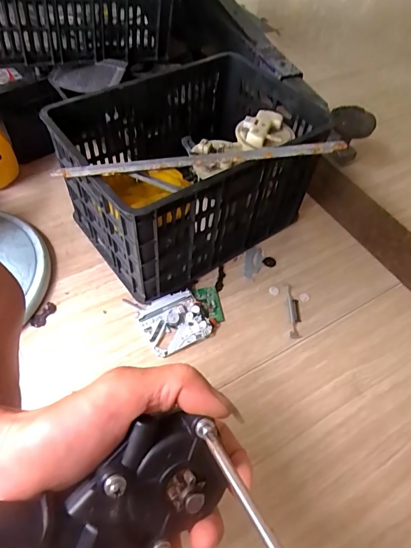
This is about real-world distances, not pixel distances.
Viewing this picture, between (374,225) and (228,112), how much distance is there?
1.517 ft

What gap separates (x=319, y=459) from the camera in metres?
0.650

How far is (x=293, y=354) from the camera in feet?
2.503

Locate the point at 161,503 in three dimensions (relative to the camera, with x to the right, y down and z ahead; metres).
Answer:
(-0.022, 0.115, 0.195)

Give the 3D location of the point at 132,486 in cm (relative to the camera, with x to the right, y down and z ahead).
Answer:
(-3.5, 10.2, 18.7)

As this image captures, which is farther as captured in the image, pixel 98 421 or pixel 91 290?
pixel 91 290

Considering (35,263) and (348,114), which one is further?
(348,114)

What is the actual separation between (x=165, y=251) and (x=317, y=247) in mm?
386

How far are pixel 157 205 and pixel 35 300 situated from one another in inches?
14.31

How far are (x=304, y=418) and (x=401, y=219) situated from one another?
0.617 m

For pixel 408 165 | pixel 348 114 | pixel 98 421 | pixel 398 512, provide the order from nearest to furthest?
pixel 98 421
pixel 398 512
pixel 348 114
pixel 408 165

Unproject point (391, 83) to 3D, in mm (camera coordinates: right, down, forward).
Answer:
(656, -673, 1377)

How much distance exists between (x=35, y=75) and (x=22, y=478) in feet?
2.802

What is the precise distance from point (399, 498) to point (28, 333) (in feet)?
2.319

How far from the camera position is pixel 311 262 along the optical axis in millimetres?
885

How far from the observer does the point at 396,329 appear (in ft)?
2.642

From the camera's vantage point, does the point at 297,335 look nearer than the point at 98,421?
No

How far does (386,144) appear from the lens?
1.200 meters

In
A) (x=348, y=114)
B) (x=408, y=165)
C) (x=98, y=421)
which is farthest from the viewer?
(x=408, y=165)

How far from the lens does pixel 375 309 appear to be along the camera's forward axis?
0.836 meters

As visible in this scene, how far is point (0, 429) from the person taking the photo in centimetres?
18.4

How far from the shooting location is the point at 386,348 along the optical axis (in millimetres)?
777

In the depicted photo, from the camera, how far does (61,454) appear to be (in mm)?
174
